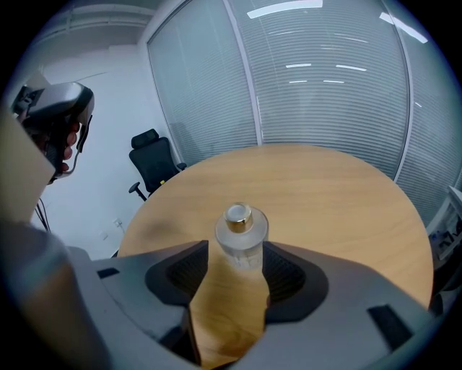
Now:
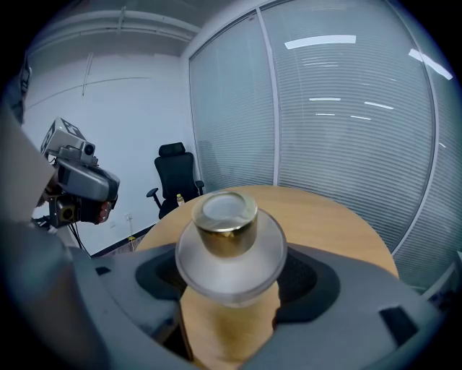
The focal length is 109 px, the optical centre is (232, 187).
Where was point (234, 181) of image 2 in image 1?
[217, 154]
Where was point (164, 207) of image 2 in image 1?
hidden
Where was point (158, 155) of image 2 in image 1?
[131, 148]
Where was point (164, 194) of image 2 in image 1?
[148, 187]
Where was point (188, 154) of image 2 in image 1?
[163, 139]
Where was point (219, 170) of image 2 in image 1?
[198, 148]
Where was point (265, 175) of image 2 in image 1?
[247, 140]
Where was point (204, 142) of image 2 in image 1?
[177, 123]
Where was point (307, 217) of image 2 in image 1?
[299, 163]
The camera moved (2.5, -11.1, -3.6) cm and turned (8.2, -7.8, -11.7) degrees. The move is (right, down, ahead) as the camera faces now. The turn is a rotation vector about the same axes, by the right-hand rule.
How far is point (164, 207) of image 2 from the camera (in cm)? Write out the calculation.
In image 1: hidden, so can't triangulate
Depth by eye ≈ 112.4 cm
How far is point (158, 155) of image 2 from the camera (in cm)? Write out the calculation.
In image 1: (131, 148)
Lens distortion: too large to triangulate
Depth by eye ≈ 125.0 cm
